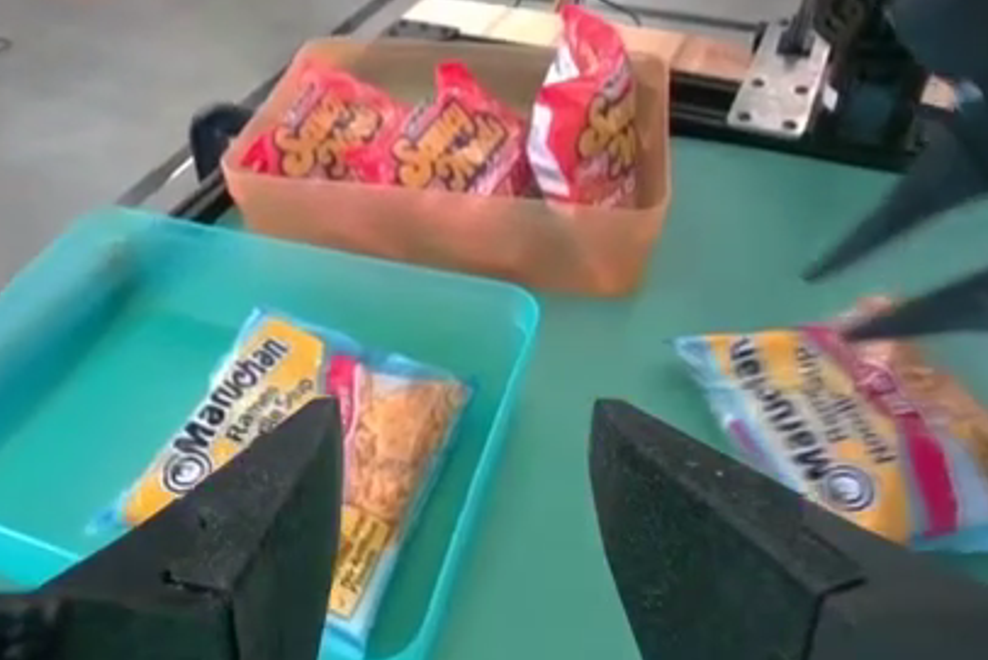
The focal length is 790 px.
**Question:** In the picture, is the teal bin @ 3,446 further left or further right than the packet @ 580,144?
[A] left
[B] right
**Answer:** A

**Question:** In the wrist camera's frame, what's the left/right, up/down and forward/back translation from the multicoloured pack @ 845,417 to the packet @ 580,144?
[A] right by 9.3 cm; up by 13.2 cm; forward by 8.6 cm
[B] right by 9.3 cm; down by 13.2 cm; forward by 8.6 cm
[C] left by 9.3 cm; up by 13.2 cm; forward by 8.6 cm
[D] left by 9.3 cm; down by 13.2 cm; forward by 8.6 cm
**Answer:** C

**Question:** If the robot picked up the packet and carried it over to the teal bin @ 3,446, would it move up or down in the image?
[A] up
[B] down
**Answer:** B

